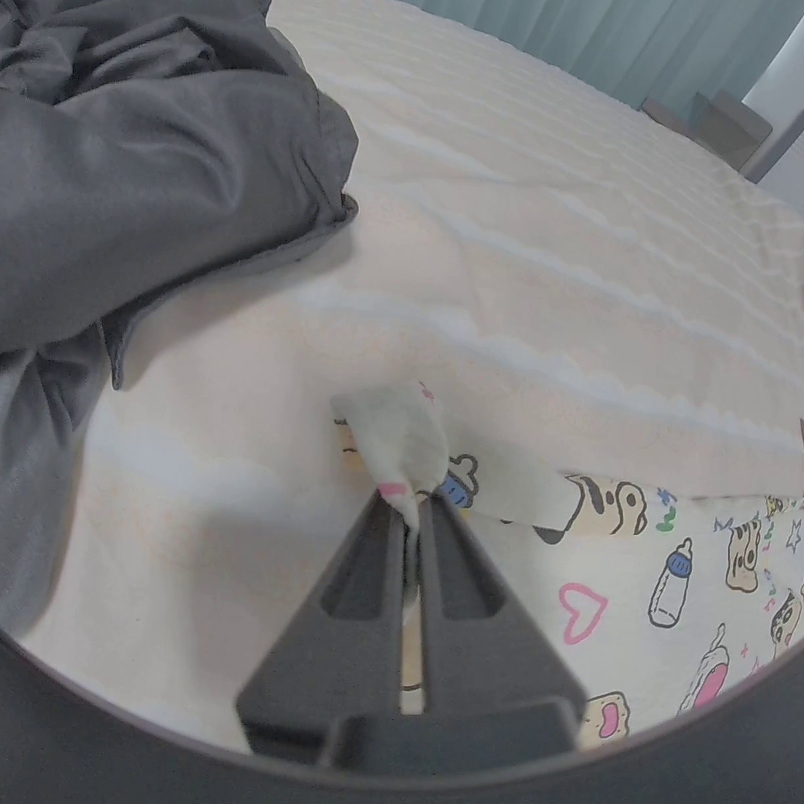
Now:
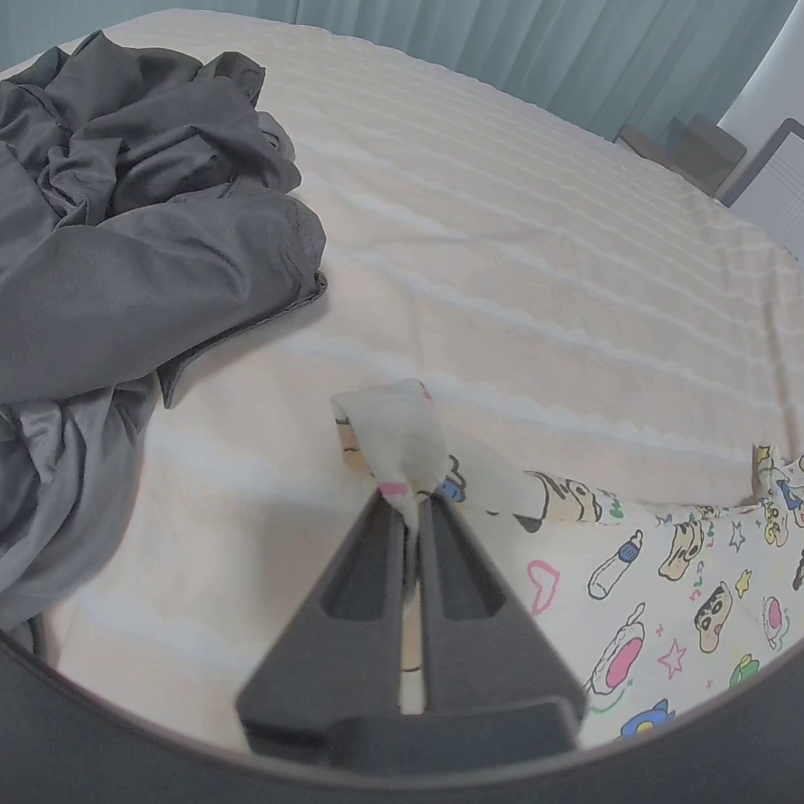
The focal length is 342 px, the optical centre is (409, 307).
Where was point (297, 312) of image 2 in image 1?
[314, 249]
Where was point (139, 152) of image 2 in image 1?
[109, 47]
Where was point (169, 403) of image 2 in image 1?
[120, 381]
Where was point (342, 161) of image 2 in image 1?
[363, 94]
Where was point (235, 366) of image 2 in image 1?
[222, 327]
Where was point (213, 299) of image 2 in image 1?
[180, 204]
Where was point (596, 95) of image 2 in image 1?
[619, 64]
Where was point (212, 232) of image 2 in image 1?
[189, 110]
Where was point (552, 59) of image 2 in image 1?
[574, 24]
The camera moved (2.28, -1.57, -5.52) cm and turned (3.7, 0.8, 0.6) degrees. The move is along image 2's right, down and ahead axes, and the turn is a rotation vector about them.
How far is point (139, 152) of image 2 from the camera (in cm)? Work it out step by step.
In image 1: (109, 47)
Lens distortion: too large to triangulate
Estimated depth: about 15.2 cm
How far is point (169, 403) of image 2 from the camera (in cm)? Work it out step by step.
In image 1: (120, 381)
Lens distortion: too large to triangulate
Estimated depth: about 13.5 cm
